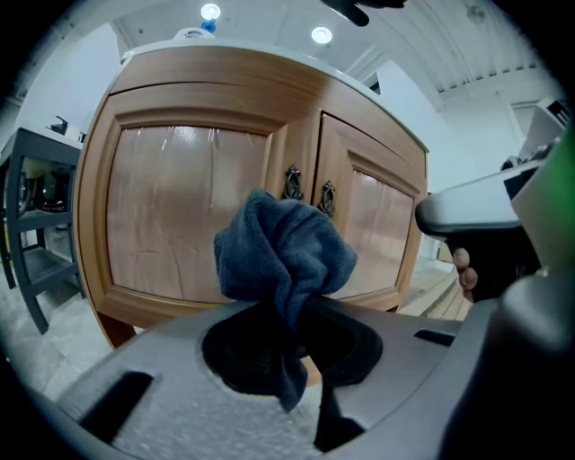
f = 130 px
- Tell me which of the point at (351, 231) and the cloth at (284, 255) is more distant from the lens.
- the point at (351, 231)
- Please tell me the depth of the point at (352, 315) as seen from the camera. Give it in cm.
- 4.9 cm
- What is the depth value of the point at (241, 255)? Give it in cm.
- 6.6 cm
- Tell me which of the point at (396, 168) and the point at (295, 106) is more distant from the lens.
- the point at (396, 168)
